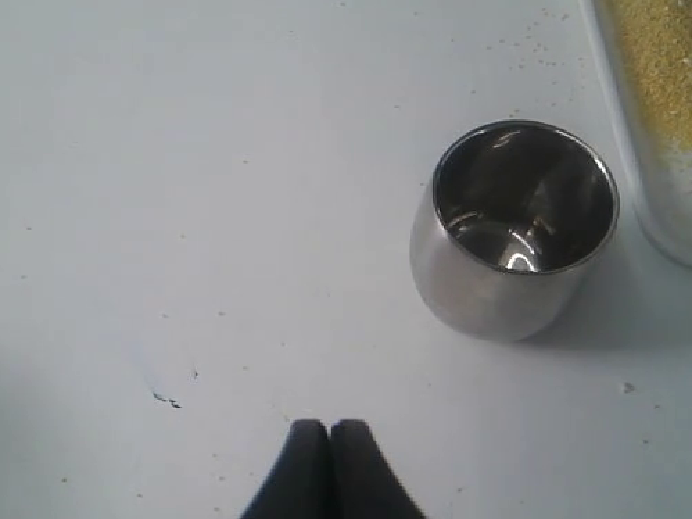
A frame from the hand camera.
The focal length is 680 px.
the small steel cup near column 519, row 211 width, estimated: 7 cm
